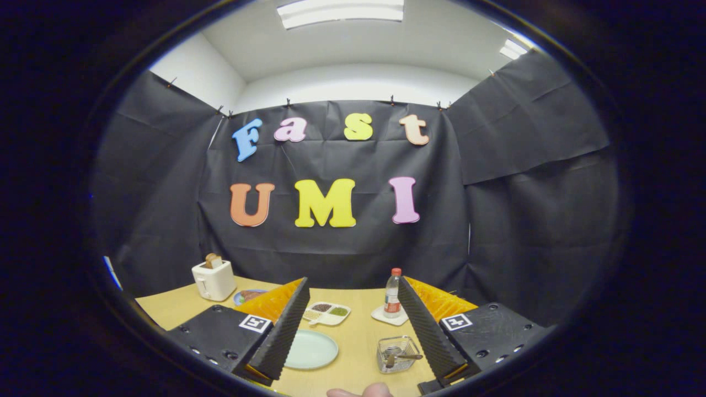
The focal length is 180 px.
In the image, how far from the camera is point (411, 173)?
1054 mm

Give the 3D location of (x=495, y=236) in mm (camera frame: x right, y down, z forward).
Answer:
(724, 207, 715)

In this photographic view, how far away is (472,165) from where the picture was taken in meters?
0.894

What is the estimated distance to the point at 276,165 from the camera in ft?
3.413

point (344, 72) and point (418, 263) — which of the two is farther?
point (344, 72)

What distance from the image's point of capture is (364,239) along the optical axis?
3.208 feet

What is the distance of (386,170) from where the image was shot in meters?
1.063

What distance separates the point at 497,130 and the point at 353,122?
36.96 inches

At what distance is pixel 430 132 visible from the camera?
3.578ft

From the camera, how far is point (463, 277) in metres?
0.874

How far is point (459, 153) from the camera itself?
1011mm

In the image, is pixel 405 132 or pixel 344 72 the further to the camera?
pixel 344 72

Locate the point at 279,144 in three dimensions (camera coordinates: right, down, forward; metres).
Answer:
(-0.534, -0.454, 1.072)

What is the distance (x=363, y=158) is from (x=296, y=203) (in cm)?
51.4

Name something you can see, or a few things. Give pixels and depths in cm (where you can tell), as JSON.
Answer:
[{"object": "pale wooden table", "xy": [358, 375]}, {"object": "small clear-looking wire cutlery holder", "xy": [398, 349]}, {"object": "round pale-green plate", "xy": [311, 349]}, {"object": "square black-and-white markers", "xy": [255, 322]}, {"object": "white square coaster", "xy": [389, 316], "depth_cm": 48.6}, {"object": "red cap", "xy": [396, 272], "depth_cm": 51.5}]

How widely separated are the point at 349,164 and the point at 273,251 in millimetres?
759

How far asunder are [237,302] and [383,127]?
4.583 ft

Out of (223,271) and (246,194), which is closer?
(223,271)
